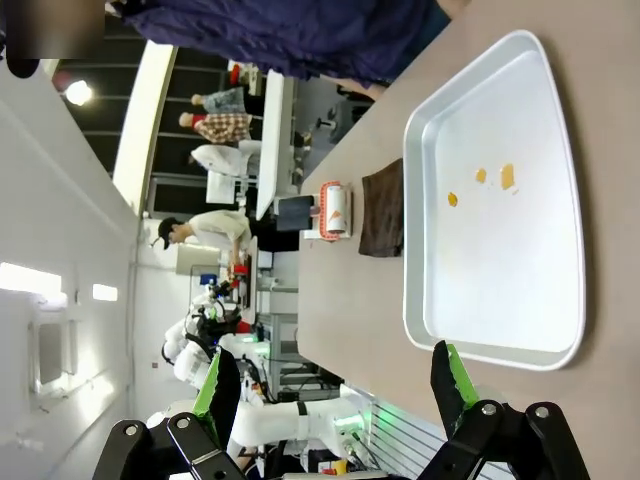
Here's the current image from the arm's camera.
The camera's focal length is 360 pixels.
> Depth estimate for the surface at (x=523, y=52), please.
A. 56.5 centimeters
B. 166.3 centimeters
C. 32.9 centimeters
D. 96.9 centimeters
C
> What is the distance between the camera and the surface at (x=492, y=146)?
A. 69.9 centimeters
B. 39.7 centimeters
B
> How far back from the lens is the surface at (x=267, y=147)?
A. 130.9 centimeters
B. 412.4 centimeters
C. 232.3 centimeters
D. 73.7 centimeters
C
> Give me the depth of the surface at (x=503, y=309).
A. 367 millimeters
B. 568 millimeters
A
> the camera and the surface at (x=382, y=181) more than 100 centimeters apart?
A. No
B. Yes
A
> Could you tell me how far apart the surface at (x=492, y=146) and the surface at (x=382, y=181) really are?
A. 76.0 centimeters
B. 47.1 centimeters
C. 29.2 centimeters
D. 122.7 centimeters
C
